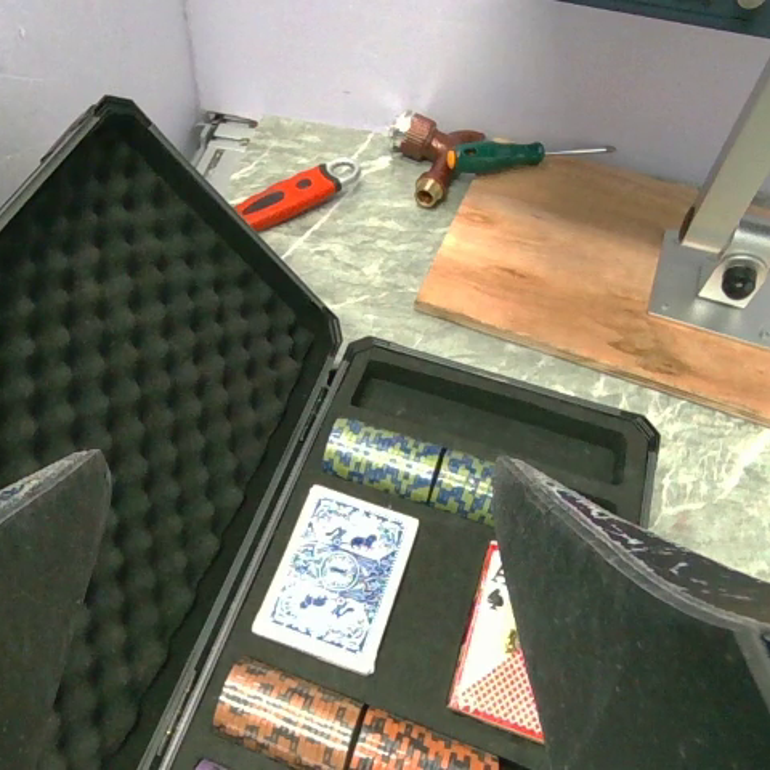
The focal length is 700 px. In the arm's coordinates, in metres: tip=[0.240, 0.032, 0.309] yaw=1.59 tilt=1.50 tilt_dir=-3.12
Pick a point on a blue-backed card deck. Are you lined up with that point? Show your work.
Blue-backed card deck: pixel (344, 565)
Going straight down, the gripper lands at: (309, 697)
Gap right in the picture ≈ 0.017 m
Gap up in the picture ≈ 0.070 m
Picture right, in the arm's axes = (cos(yaw), sin(yaw)) = (cos(1.59), sin(1.59)) = (-0.019, 1.000)
Picture up, in the arm's axes = (-sin(yaw), cos(yaw)) = (-1.000, -0.019)
Move = gap right * picture right + gap up * picture up = 0.017 * (-0.019, 1.000) + 0.070 * (-1.000, -0.019) = (-0.070, 0.016) m
Target = tip + move = (0.240, 0.032) + (-0.070, 0.016) = (0.170, 0.048) m
Length of the move = sqrt((-0.070)^2 + 0.016^2) = 0.072 m
Lined up (within 0.02 m)? 0.072 >= 0.02, so no
